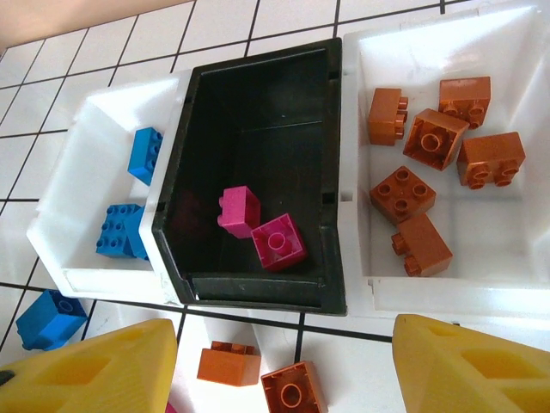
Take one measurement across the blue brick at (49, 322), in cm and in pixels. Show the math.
Actual size ~ 4.3 cm
Edges: (31, 305), (67, 339)
Apparent size = sqrt((67 - 31)**2 + (339 - 305)**2) = 50 px
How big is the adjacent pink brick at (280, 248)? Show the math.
Actual size ~ 3.5 cm
Edges: (269, 222), (288, 266)
Apparent size = sqrt((288 - 269)**2 + (266 - 222)**2) = 48 px
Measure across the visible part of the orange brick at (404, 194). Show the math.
Actual size ~ 3.4 cm
Edges: (384, 215), (420, 179)
Apparent size = sqrt((420 - 384)**2 + (215 - 179)**2) = 51 px
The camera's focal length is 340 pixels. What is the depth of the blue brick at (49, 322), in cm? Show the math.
Distance = focal length * actual size / apparent size = 340 * 4.3 / 50 = 29.2 cm
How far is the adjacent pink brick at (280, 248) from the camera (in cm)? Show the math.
Distance = focal length * actual size / apparent size = 340 * 3.5 / 48 = 24.8 cm
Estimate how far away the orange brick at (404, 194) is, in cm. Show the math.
Distance = focal length * actual size / apparent size = 340 * 3.4 / 51 = 22.7 cm
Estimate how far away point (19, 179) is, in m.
0.432
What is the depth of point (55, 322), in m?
0.284
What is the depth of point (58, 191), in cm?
28.2
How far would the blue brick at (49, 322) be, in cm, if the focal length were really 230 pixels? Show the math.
Distance = focal length * actual size / apparent size = 230 * 4.3 / 50 = 19.8 cm
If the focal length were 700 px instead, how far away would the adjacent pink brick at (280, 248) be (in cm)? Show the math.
Distance = focal length * actual size / apparent size = 700 * 3.5 / 48 = 51.0 cm
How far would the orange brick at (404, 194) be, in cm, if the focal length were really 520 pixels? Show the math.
Distance = focal length * actual size / apparent size = 520 * 3.4 / 51 = 34.7 cm
